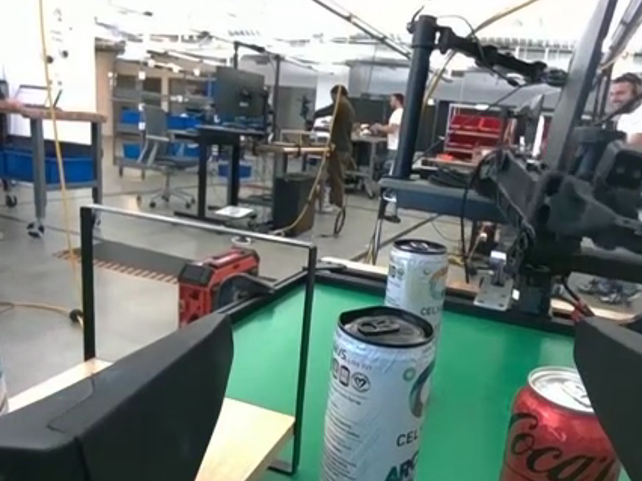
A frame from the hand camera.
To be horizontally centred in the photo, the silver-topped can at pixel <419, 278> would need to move left.
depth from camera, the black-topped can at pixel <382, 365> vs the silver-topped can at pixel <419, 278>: closer
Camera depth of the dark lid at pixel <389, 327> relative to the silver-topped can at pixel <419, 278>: closer.
